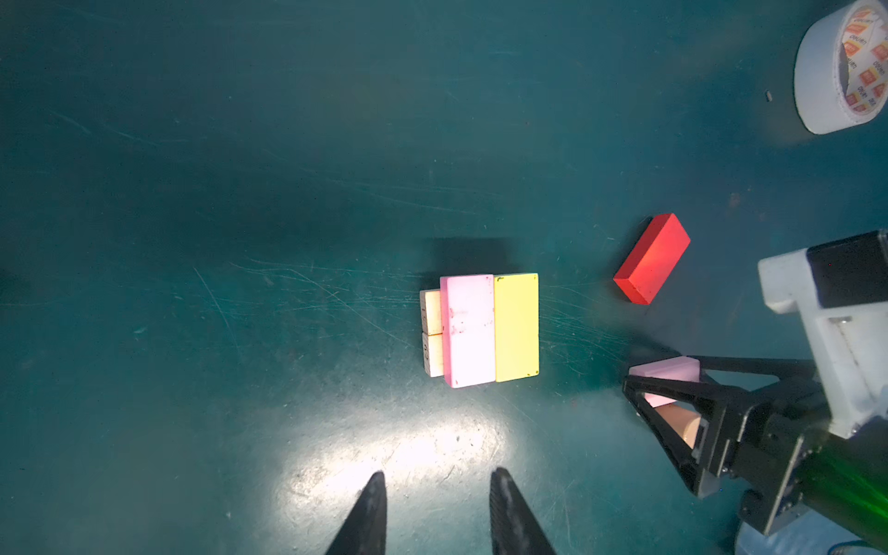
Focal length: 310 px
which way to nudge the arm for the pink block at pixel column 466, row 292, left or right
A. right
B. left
A
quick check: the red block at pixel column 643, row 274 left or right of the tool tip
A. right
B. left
A
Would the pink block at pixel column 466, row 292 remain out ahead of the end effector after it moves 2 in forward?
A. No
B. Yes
B
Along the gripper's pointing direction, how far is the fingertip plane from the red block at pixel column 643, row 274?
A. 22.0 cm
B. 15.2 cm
B
